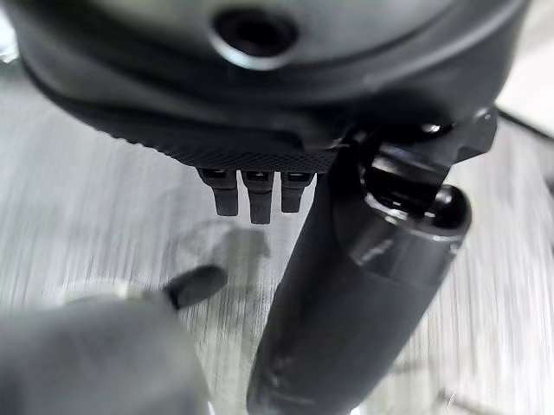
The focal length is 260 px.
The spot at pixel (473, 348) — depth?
814 millimeters.
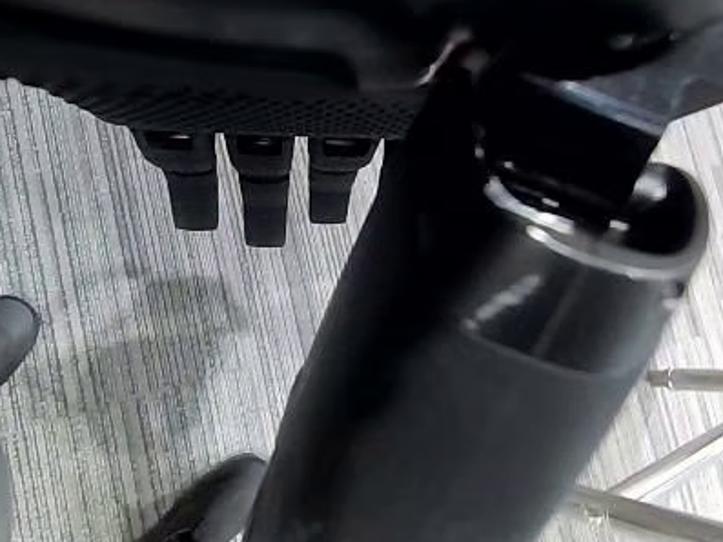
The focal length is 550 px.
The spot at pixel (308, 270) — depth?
686 millimeters.
